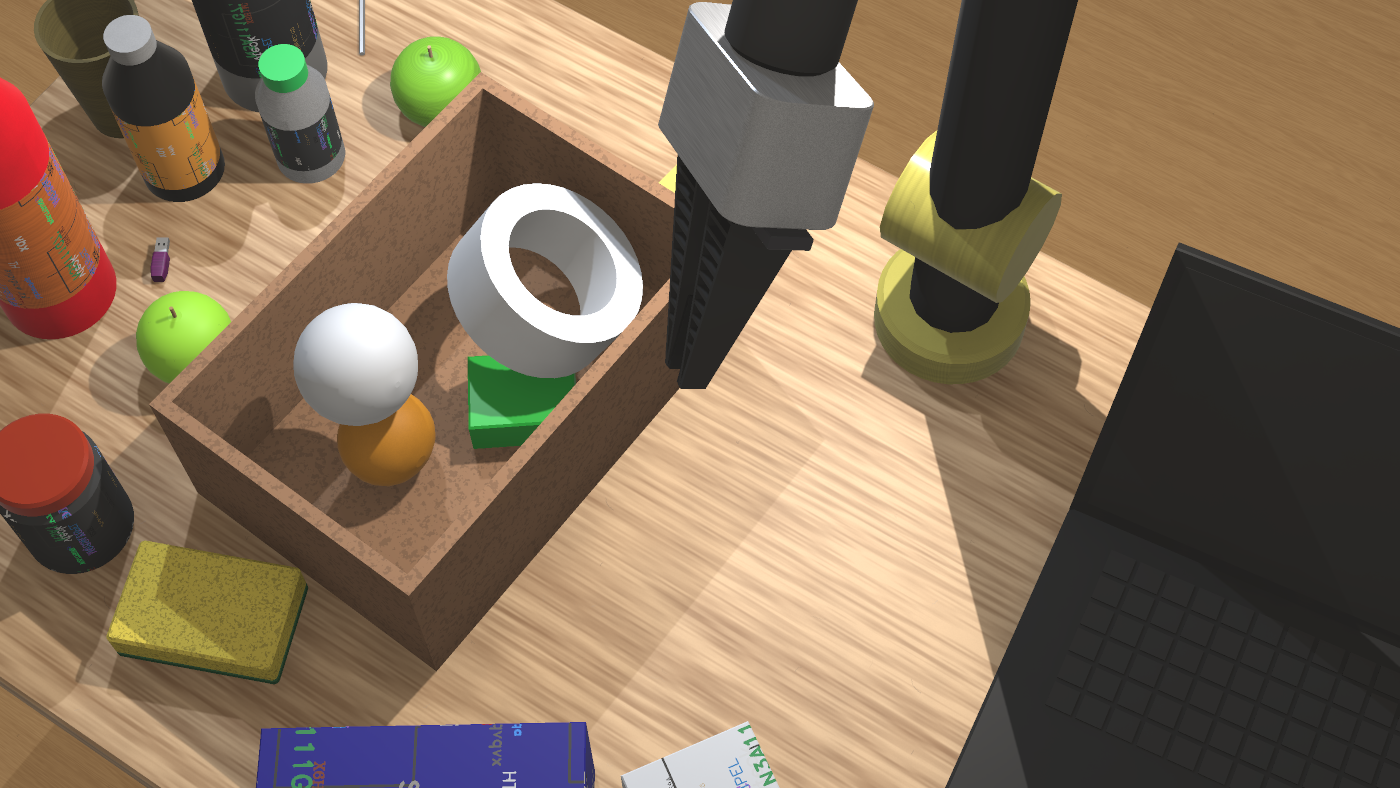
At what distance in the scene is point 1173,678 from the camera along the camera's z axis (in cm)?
115.7

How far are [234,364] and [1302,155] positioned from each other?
159.1cm

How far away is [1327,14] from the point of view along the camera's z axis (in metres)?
2.465

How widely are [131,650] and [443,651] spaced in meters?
0.188

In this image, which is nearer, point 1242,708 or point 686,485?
point 1242,708

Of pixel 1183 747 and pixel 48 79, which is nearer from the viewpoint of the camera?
pixel 1183 747

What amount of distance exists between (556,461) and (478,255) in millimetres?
138

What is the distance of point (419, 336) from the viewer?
1.284 m

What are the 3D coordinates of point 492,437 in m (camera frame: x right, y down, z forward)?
(-0.132, 0.028, 1.231)

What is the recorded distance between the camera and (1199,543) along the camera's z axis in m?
1.185

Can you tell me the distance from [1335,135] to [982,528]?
1364 millimetres

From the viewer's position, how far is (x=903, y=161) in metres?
2.363

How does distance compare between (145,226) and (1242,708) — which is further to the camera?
(145,226)

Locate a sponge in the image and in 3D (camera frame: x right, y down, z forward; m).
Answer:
[208, 612], at (-0.295, 0.131, 1.166)

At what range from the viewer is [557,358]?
1.201 meters

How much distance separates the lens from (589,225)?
4.053 ft

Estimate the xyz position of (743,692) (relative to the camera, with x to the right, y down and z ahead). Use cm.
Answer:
(2.6, 18.0, 116.9)

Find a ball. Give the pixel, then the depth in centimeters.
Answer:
(355,364), 112.9 centimeters

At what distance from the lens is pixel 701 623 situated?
1.190m
